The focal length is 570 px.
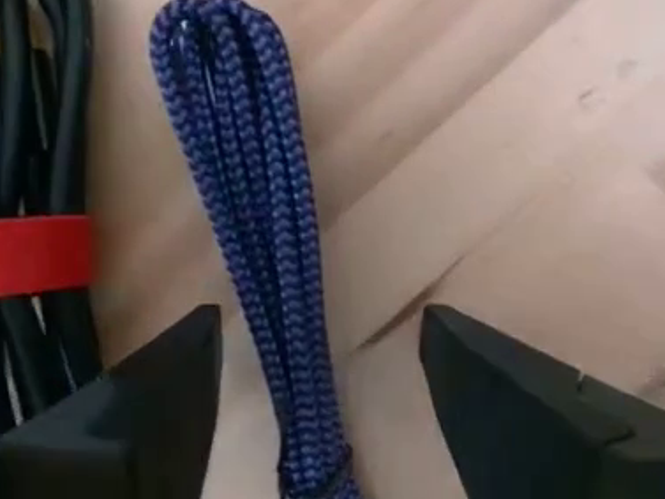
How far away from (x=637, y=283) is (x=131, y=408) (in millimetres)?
85

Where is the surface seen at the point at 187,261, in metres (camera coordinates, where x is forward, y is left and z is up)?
(0.108, 0.028, -0.002)

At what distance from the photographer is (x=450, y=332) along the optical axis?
96 millimetres

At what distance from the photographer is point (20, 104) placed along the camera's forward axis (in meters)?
0.09

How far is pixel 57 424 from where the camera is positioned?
6.0 cm

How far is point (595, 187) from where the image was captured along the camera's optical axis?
0.10 metres

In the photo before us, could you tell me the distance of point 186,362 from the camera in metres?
0.08

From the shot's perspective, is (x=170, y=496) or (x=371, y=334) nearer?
(x=170, y=496)

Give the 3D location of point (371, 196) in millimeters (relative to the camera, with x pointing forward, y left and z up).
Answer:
(104, -7, 10)

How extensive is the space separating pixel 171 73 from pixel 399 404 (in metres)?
0.07

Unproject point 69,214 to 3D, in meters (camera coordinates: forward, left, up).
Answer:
(0.096, 0.046, 0.006)

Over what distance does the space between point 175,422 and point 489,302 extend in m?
0.06

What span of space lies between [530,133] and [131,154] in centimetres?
7.2

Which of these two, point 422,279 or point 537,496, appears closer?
point 537,496

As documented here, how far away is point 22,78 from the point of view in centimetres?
9.4

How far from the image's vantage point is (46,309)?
3.80 inches

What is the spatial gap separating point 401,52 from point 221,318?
58 mm

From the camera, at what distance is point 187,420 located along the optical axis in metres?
0.08

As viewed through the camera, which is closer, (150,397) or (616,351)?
(150,397)

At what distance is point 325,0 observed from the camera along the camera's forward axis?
0.10 metres

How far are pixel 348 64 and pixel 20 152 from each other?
0.06 metres
